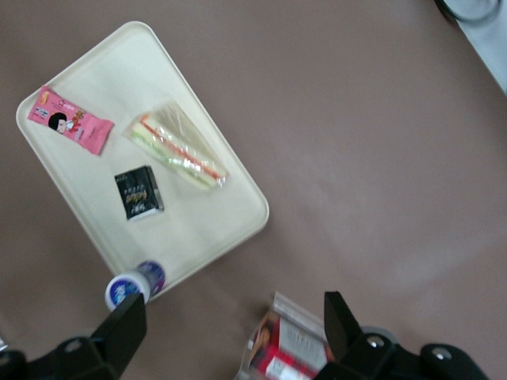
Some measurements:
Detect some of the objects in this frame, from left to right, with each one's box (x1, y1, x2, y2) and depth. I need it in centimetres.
- white plastic tray: [17, 21, 269, 294]; 47.9 cm
- pink snack packet: [28, 86, 113, 155]; 45.3 cm
- black small packet: [115, 165, 164, 220]; 45.5 cm
- wrapped sandwich: [127, 102, 228, 188]; 39.0 cm

